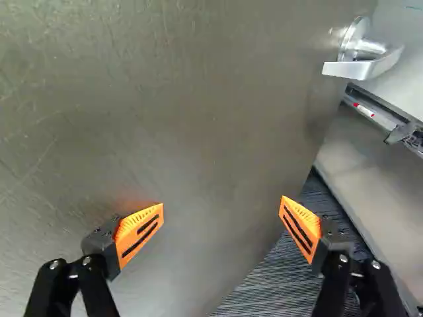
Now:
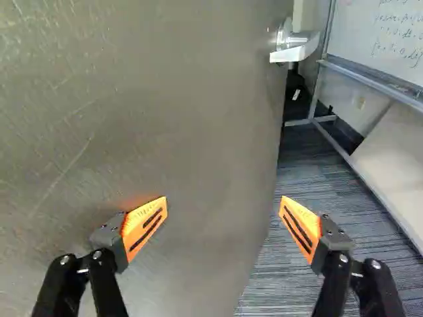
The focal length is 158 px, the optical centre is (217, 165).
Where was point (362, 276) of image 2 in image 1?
on the gripper
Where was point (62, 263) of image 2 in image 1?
on the gripper
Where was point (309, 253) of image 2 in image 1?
on the gripper
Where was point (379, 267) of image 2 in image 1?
on the gripper
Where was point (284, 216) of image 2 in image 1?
on the gripper
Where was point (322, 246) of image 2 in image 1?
on the gripper
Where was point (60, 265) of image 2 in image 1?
on the gripper
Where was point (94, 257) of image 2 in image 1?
on the gripper
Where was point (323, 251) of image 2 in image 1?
on the gripper
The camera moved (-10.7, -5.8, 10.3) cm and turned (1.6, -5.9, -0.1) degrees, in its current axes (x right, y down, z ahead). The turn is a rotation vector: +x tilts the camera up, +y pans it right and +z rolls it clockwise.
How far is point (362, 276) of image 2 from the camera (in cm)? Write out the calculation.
In image 1: it moves with the camera, so can't triangulate
Depth by eye ≈ 9.8 cm
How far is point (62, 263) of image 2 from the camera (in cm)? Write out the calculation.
In image 1: it moves with the camera, so can't triangulate
Depth by eye ≈ 9.7 cm
